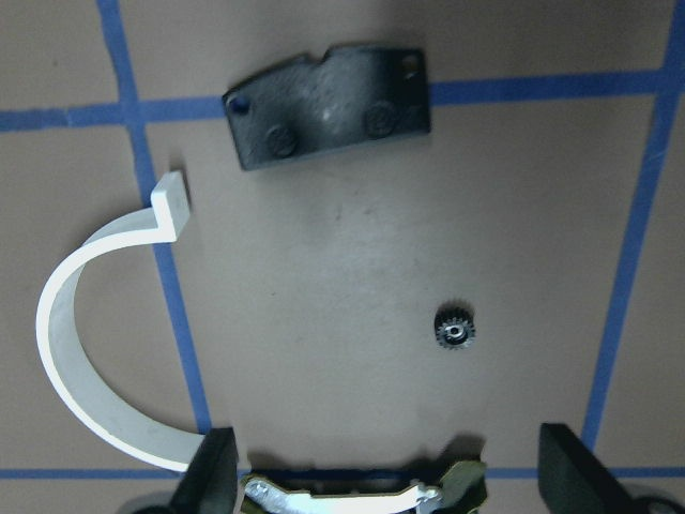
The camera's distance to the small dark toothed bearing gear at (455, 331) comes out to 26.9cm.
Aligning the TCP with the small dark toothed bearing gear at (455, 331) requires a shift to the right.
In the end effector frame, the vertical misalignment between the approach axis and the small dark toothed bearing gear at (455, 331) is 0.6cm up.
